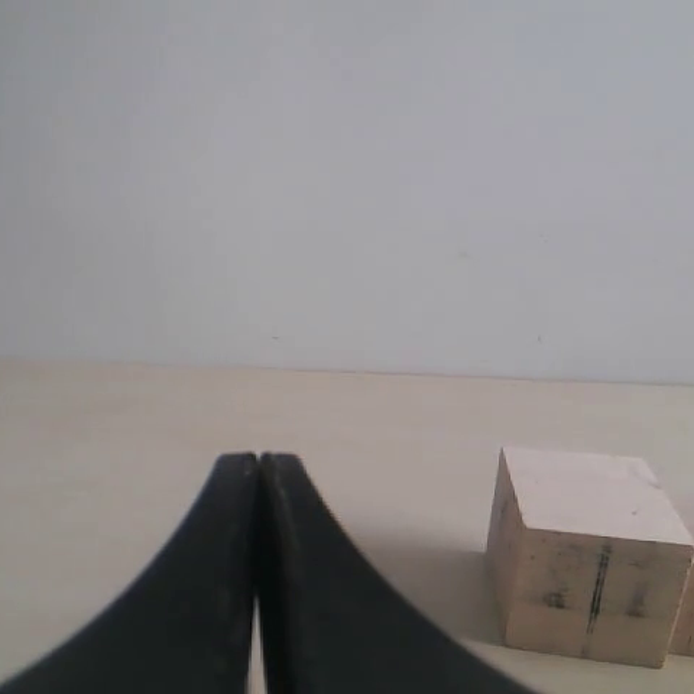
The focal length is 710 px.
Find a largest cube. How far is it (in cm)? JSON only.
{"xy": [583, 571], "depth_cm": 36.1}
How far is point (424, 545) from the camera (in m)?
0.457
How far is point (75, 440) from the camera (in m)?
0.579
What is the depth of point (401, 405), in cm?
63.4
